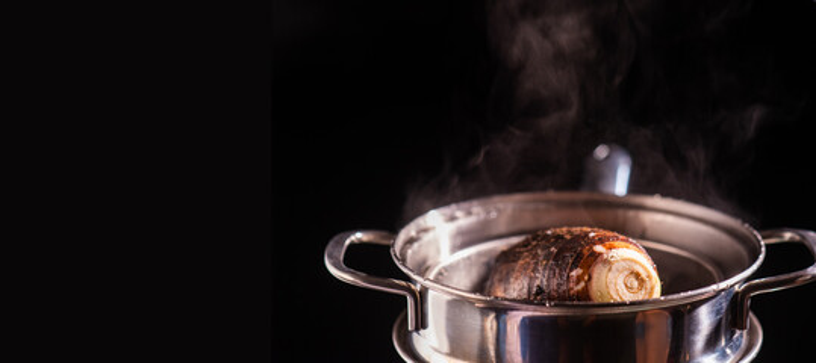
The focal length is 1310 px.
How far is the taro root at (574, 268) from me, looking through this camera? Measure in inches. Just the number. 26.3
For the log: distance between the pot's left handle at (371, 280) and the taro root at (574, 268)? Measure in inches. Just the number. 4.1
